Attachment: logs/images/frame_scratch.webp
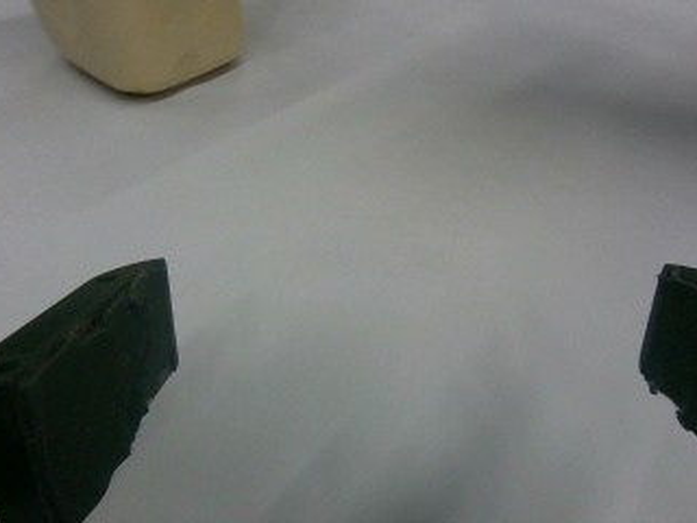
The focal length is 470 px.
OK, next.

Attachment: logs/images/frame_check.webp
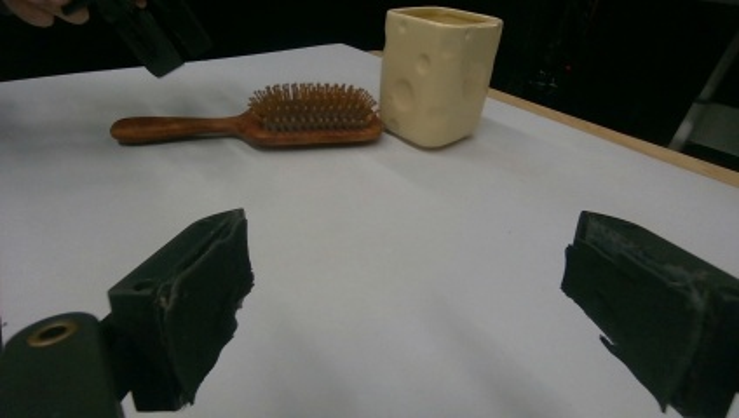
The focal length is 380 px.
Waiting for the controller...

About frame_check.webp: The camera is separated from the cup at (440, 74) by 0.311 meters.
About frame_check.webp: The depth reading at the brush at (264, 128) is 0.335 meters.
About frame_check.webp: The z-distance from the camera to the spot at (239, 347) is 0.179 meters.
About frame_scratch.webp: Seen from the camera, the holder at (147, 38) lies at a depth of 0.220 meters.
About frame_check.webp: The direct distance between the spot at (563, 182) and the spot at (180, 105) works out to 0.395 meters.
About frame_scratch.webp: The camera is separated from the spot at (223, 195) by 0.206 meters.
